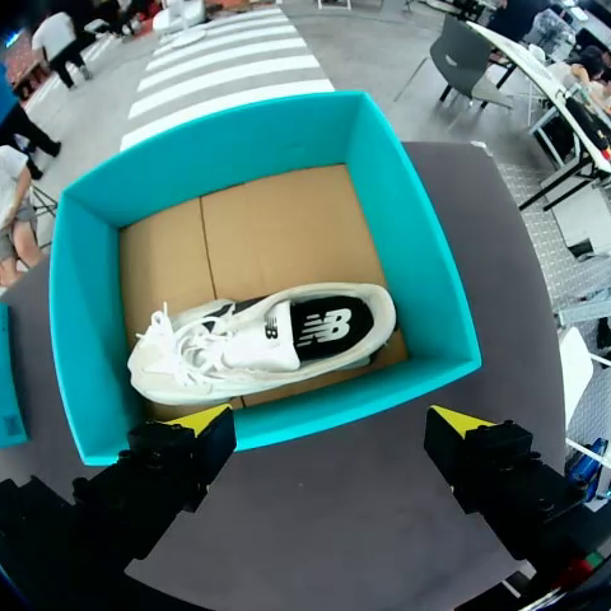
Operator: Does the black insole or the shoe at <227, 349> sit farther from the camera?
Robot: black insole
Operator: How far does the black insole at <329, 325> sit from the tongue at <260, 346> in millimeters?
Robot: 88
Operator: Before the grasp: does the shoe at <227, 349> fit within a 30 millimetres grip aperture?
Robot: No
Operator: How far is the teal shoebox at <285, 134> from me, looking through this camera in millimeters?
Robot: 255
